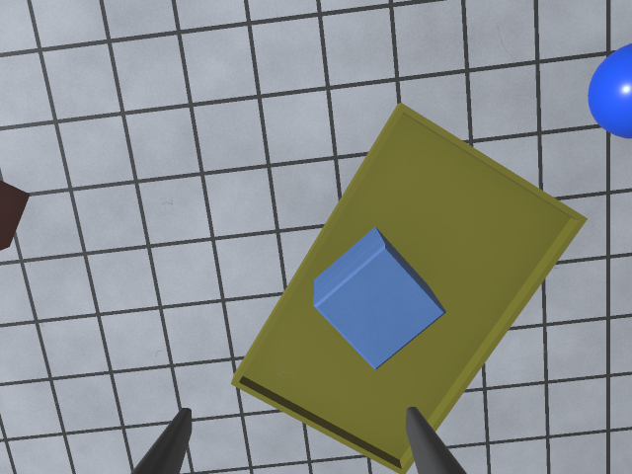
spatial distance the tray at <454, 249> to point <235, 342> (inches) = 5.0
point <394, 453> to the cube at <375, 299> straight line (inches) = 4.5
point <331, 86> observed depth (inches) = 10.0
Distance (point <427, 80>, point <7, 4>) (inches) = 8.0
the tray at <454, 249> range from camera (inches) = 10.6
